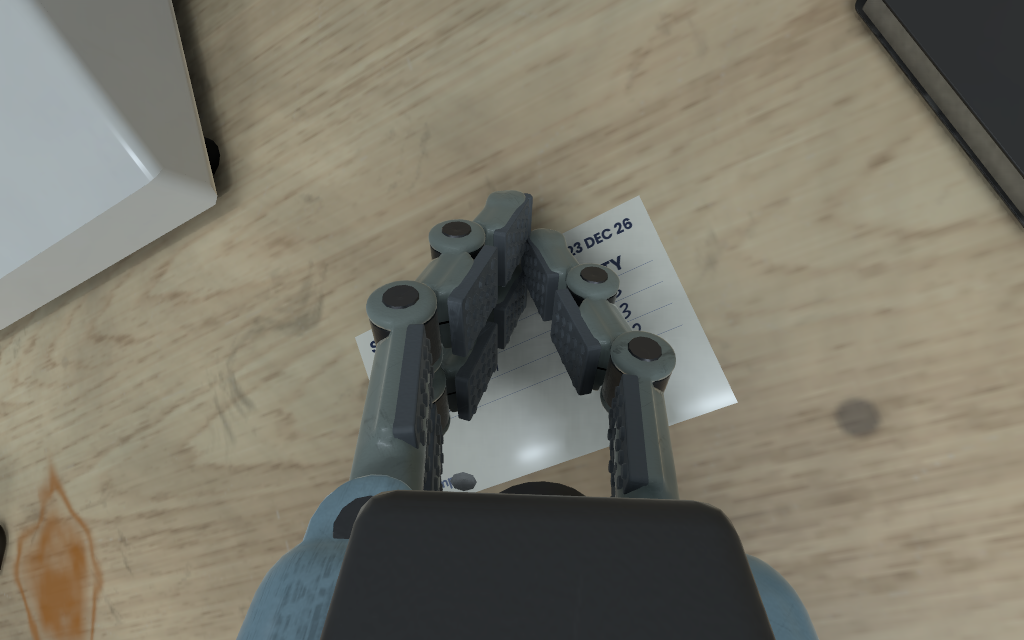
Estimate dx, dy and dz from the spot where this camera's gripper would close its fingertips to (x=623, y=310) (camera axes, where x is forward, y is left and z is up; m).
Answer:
(0.007, -0.034, -0.015)

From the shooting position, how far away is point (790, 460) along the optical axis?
134mm

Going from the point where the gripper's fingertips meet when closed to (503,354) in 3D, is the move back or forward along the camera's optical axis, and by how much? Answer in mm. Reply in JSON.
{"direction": "forward", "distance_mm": 20}

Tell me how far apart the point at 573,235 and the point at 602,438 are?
7.3 cm

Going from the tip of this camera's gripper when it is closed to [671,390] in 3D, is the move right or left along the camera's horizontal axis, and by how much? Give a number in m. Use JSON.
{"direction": "right", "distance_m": 0.049}

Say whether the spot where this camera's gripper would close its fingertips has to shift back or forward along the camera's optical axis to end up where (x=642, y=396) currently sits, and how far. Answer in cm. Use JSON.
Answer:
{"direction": "back", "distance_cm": 5.2}

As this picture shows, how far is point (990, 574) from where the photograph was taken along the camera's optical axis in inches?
4.67

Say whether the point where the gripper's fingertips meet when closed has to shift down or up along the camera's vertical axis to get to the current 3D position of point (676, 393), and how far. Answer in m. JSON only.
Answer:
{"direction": "down", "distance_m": 0.043}

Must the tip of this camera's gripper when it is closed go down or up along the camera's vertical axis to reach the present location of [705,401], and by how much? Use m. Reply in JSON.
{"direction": "down", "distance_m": 0.045}

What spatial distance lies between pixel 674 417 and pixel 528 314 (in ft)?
0.202

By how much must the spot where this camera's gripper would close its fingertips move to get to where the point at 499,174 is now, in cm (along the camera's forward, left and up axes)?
(2.4, 0.9, 3.8)

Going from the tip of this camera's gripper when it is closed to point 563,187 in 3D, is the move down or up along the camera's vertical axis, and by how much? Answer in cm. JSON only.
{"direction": "up", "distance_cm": 3.0}

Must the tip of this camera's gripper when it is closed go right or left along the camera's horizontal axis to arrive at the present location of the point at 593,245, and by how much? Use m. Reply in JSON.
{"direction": "right", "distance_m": 0.025}

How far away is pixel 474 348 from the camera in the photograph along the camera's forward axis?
120 mm

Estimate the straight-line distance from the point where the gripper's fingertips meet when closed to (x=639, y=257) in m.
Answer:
0.040

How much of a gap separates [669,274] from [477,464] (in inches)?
3.88

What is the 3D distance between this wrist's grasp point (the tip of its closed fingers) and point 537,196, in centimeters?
3.4

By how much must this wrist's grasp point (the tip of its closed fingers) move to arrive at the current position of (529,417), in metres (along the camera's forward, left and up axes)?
(0.016, -0.002, -0.055)

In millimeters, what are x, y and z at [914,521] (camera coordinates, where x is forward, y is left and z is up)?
(124, -114, -57)

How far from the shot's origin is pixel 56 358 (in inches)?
9.88
